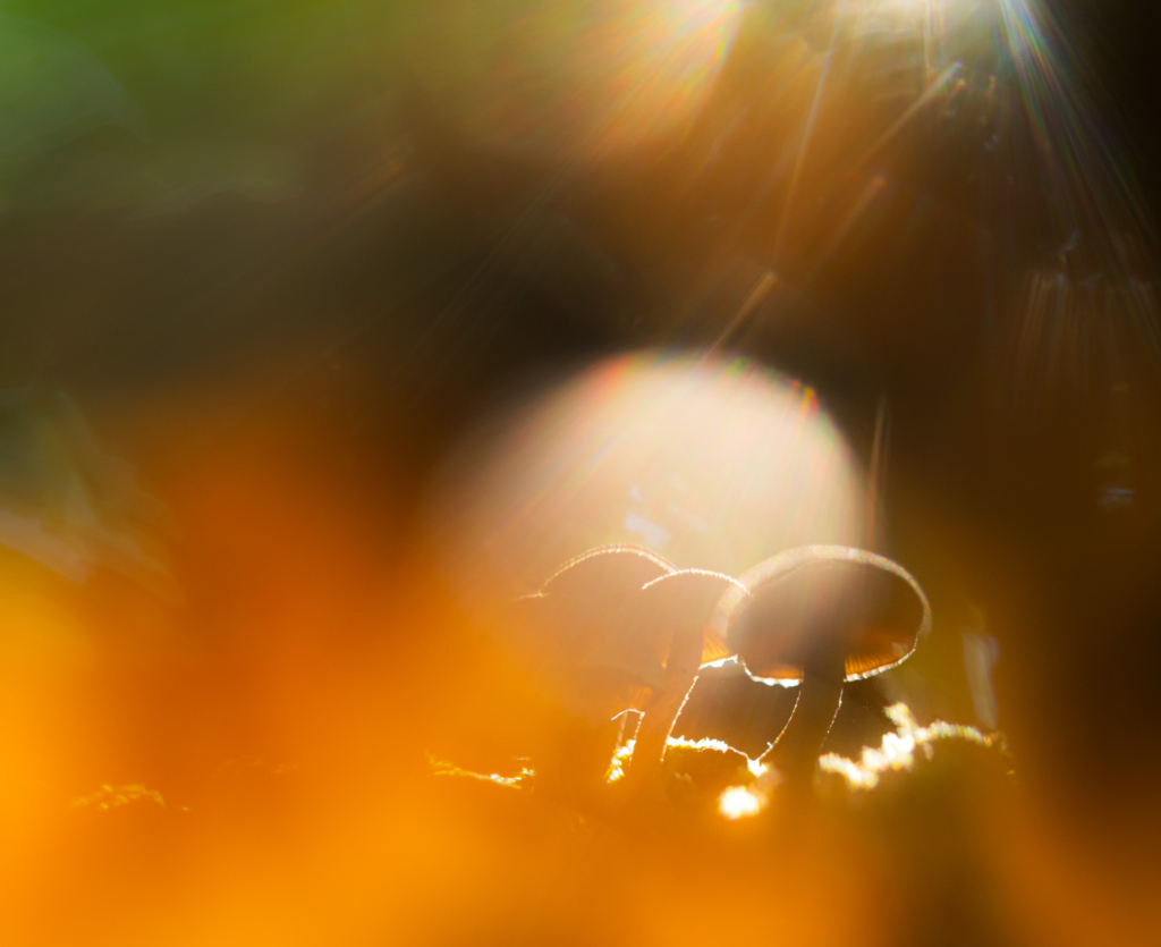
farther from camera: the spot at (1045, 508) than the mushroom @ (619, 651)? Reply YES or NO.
YES.
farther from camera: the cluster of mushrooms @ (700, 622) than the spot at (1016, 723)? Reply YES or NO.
NO.
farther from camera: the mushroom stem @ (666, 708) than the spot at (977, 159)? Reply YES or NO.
NO.
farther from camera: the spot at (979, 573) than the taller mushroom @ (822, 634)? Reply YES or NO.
YES.
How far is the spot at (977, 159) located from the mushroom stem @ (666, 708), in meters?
0.11 m.
